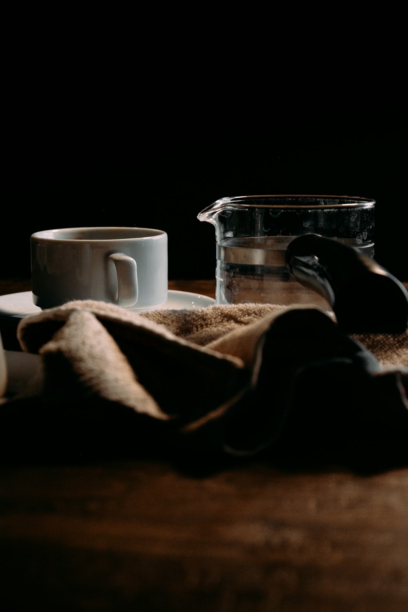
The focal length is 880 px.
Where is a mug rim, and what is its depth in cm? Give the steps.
Position in the image: (95, 228)
Opposite edges: (30, 237), (166, 233)
Apparent size = √((166 − 30)² + (237 − 233)²) = 136 px
Real size ≈ 8.6 cm
Depth = focal length × real size / apparent size = 880 × 8.6 / 136 = 55.6 cm
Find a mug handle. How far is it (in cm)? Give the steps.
Position in the image: (125, 279)
Opposite edges: (120, 252), (130, 305)
Apparent size = √((130 − 120)² + (305 − 252)²) = 54 px
Real size ≈ 3.1 cm
Depth = focal length × real size / apparent size = 880 × 3.1 / 54 = 50.5 cm
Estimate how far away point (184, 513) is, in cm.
32.2
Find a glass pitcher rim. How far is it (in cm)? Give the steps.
Position in the image: (288, 203)
Opposite edges: (197, 215), (375, 200)
Apparent size = √((375 − 197)² + (215 − 200)²) = 179 px
Real size ≈ 11.2 cm
Depth = focal length × real size / apparent size = 880 × 11.2 / 179 = 55.1 cm
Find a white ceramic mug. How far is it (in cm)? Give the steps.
Position in the image: (99, 266)
Opposite edges: (31, 265), (167, 267)
Apparent size = √((167 − 31)² + (267 − 265)²) = 136 px
Real size ≈ 8.0 cm
Depth = focal length × real size / apparent size = 880 × 8.0 / 136 = 51.8 cm
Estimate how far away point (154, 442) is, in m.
0.353
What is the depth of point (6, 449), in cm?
35.3
